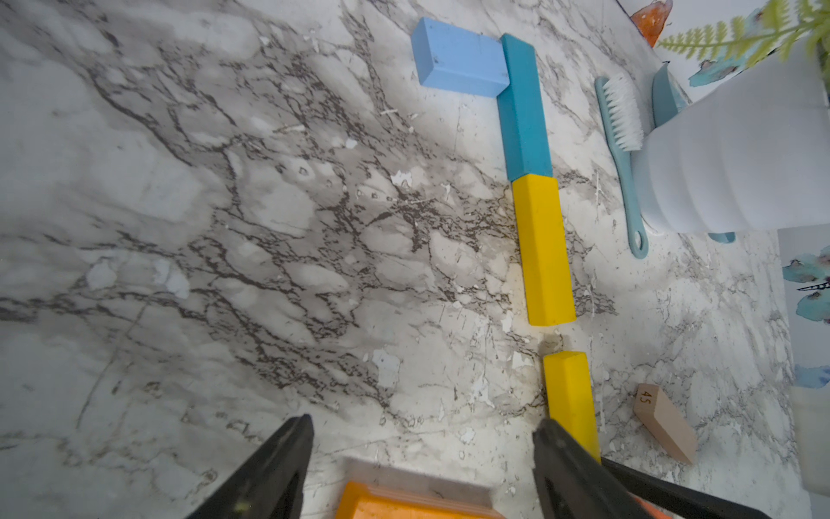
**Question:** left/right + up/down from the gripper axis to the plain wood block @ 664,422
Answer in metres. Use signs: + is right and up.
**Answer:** (0.194, -0.120)

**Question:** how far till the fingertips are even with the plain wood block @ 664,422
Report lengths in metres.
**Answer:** 0.090

